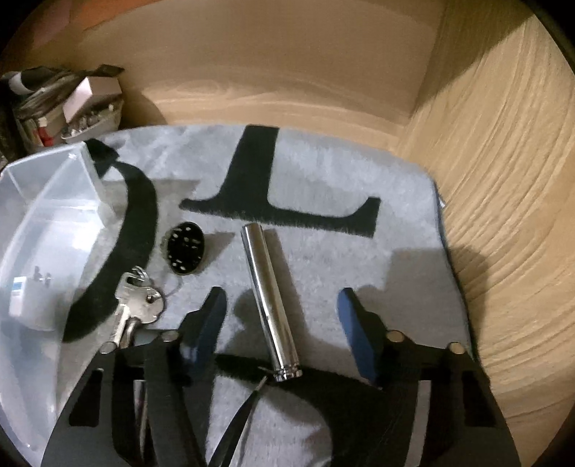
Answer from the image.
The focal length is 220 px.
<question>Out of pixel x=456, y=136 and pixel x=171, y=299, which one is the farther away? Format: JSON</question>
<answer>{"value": "pixel x=456, y=136"}</answer>
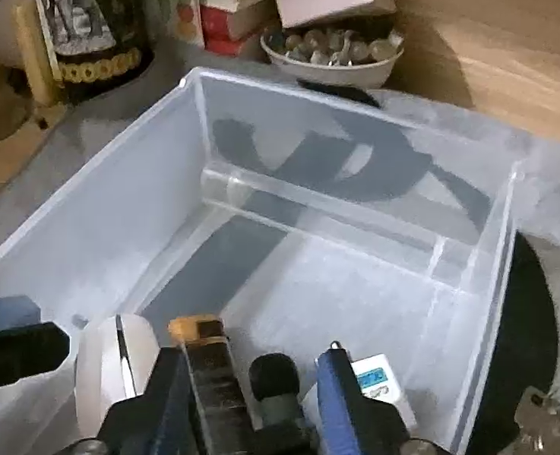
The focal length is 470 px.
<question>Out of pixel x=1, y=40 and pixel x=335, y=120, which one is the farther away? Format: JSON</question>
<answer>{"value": "pixel x=1, y=40"}</answer>
